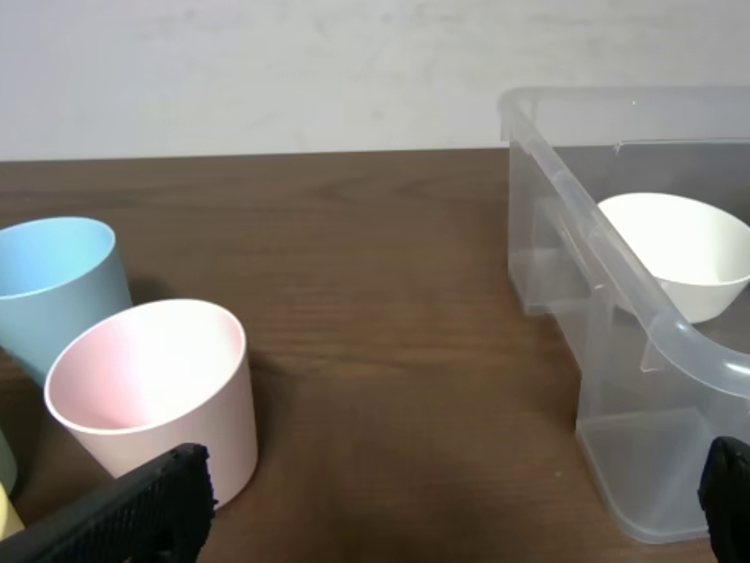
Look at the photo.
Does the pink cup seen at [151, 388] appear on the left or right relative to the tool tip?
(a) left
(b) right
-> a
Report the distance the pink cup seen at [151, 388] lies ahead of the fingertips along the gripper's heading.
(a) 3.3 cm
(b) 13.4 cm
(c) 8.4 cm
(d) 5.3 cm
-> b
